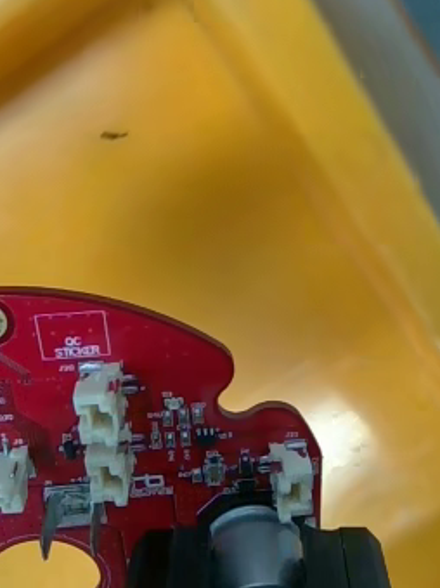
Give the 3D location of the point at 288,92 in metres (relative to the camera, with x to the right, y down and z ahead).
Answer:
(0.014, -0.042, 0.138)

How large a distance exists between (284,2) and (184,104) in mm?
76

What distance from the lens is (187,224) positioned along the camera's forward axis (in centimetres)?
21.8

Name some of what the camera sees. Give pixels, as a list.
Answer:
- round red circuit board (33, 436)

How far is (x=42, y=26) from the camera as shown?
165mm

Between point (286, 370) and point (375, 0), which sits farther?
point (286, 370)

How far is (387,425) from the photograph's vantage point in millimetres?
255

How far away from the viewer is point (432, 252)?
6.11 inches

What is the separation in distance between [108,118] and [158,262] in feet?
0.160

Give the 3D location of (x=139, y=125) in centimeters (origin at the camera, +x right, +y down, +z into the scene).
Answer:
(-2.4, -5.1, 20.5)

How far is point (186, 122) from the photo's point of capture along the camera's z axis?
0.673 ft

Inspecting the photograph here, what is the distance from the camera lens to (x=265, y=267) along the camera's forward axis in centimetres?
22.6

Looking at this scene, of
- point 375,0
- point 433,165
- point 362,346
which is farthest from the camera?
point 362,346

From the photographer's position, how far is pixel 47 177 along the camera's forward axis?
209mm

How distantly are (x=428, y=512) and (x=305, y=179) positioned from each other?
0.146 m

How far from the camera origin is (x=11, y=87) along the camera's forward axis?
7.76 inches

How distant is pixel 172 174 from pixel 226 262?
0.113 feet

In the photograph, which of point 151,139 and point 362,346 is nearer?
point 151,139
